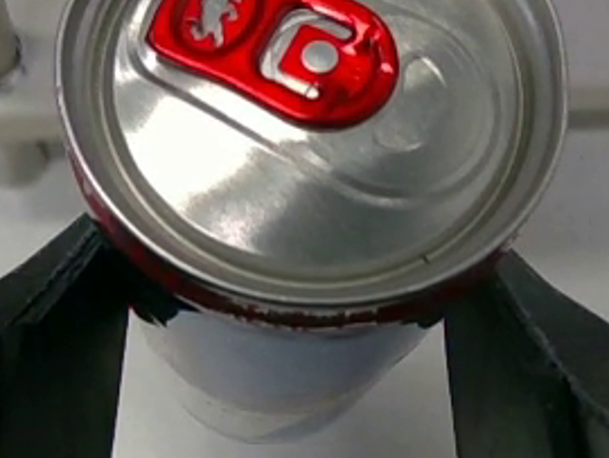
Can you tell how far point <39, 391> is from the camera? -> 0.097 m
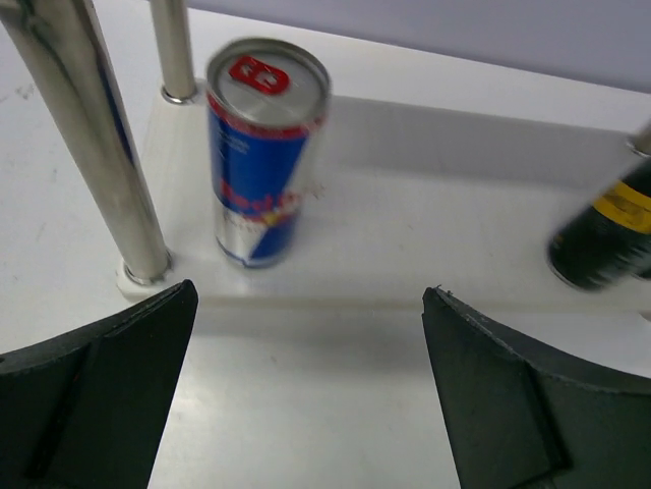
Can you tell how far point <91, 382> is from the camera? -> 0.085 m
